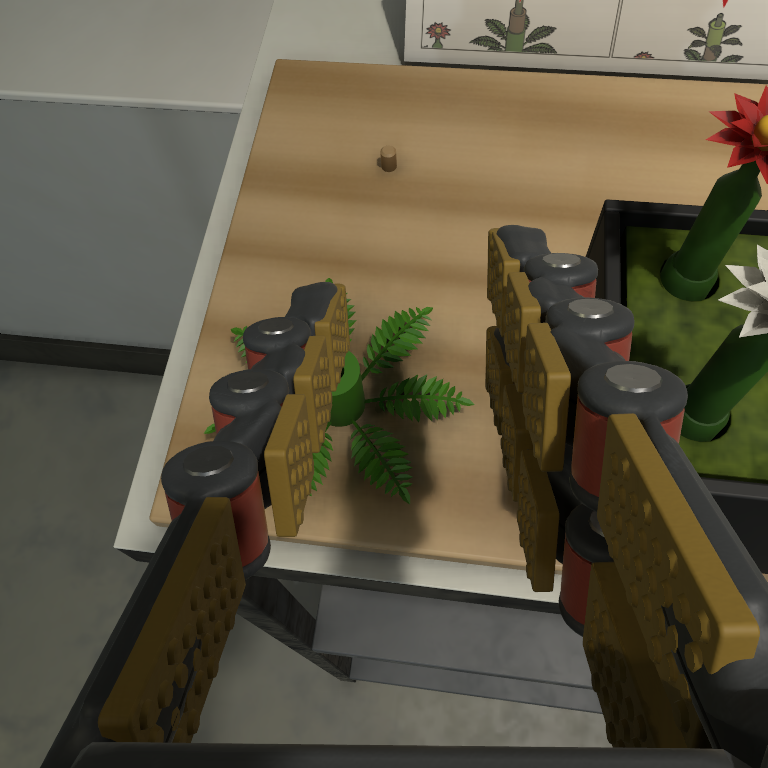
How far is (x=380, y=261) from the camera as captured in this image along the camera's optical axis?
1.082 ft

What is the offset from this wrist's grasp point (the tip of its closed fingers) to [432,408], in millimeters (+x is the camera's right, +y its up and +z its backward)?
(11, -18, -111)

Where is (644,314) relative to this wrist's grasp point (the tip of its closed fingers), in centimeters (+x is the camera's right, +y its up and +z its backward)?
(7.5, 1.3, -5.8)

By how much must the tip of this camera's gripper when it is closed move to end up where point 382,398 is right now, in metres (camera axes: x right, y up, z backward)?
(-0.008, -0.015, -0.121)

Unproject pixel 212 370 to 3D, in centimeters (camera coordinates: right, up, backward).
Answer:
(-7.4, 0.6, -30.9)

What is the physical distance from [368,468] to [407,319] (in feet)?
0.219

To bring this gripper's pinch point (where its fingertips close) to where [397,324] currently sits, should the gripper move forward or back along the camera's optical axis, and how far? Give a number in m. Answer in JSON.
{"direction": "forward", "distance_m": 0.128}

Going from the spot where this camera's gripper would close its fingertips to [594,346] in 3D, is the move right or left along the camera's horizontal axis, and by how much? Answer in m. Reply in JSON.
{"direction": "right", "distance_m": 0.026}

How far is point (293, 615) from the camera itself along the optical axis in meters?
0.535

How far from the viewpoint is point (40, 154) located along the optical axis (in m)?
0.811

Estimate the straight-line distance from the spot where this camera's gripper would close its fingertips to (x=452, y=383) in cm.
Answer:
13.4

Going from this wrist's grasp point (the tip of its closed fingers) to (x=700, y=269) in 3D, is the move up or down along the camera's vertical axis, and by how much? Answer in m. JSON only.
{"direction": "up", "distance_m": 0.026}

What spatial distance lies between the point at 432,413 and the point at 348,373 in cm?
3.7

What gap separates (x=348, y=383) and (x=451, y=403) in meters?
0.042

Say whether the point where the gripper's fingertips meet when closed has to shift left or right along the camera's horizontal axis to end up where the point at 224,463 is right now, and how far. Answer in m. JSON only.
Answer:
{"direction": "left", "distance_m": 0.032}

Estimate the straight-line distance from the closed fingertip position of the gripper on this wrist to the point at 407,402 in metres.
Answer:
0.116

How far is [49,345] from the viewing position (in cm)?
124.3

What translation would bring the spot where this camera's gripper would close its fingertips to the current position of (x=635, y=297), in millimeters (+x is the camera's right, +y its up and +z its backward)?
(73, 19, -61)

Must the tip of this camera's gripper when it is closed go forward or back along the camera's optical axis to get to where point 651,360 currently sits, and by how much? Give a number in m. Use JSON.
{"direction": "forward", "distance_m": 0.050}

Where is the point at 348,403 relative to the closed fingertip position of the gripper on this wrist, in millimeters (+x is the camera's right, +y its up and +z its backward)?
(-21, -16, -109)
